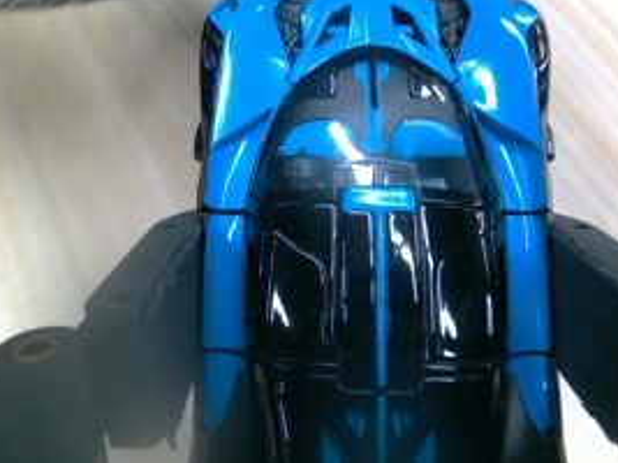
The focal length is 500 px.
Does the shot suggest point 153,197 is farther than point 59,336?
Yes

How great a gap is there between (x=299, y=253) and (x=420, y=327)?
0.070 ft

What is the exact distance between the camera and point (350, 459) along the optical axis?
0.076 m

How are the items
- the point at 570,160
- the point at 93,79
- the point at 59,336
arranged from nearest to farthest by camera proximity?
the point at 59,336 < the point at 570,160 < the point at 93,79

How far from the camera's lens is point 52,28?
19.6cm

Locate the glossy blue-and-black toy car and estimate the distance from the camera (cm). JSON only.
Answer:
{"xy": [371, 170], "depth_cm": 7.8}

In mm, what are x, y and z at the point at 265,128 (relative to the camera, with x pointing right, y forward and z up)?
(-7, 82, 17)

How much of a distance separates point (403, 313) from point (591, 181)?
0.120 m

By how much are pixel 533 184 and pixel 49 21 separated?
0.197 meters

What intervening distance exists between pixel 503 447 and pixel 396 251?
0.115ft

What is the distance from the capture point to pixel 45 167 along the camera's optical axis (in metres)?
0.176

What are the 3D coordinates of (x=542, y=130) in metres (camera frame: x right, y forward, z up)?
(0.038, 0.080, 0.016)

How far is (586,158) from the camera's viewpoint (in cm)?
16.3

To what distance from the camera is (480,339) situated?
0.255 ft

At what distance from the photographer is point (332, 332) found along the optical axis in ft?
0.248

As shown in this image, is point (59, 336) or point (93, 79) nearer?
point (59, 336)

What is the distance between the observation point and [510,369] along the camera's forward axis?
0.078 meters

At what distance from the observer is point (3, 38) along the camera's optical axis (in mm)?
197
